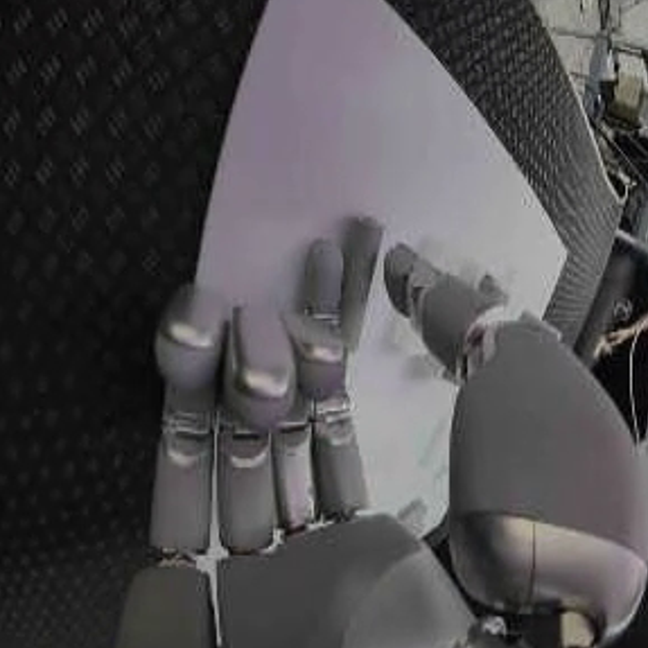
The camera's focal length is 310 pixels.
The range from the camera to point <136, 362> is 10.7 cm.
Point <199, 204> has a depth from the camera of 9.9 cm.
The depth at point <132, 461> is 12.0 cm.
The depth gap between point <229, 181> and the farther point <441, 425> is 15.8 cm.
